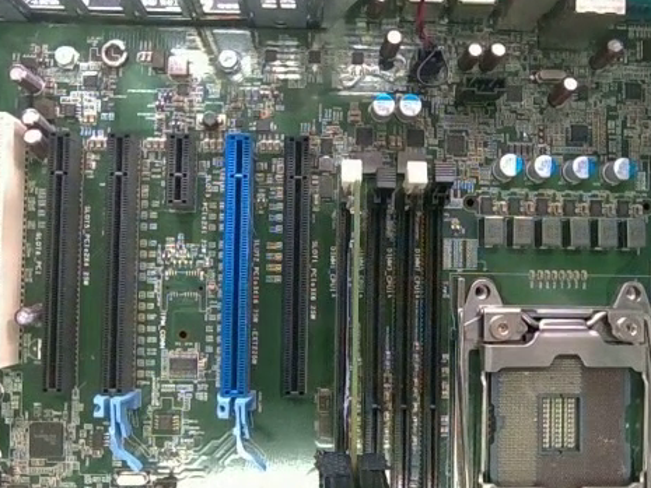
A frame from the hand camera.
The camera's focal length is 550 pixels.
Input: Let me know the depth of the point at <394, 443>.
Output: Estimated at 0.19 metres.
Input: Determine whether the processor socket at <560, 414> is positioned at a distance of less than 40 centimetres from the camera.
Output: yes
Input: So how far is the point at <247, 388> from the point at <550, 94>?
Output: Close to 0.15 metres.
